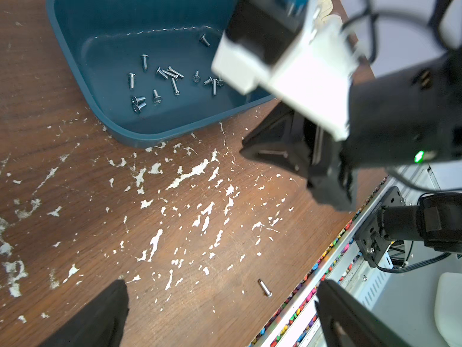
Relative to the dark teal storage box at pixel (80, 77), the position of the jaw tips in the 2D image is lower.
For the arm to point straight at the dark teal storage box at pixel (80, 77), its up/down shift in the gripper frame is 8 cm up.
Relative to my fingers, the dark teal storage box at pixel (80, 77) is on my left.
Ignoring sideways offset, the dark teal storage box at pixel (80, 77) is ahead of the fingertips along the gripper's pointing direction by 12 cm.
